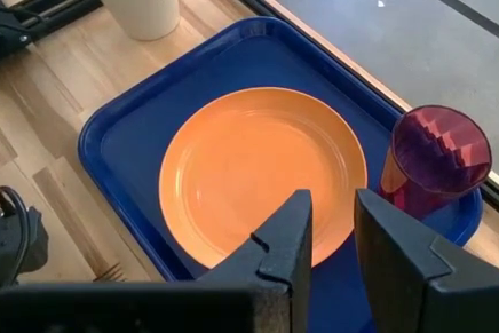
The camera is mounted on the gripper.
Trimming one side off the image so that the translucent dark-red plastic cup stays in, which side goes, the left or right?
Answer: left
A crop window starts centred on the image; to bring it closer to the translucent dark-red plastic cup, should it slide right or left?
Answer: right
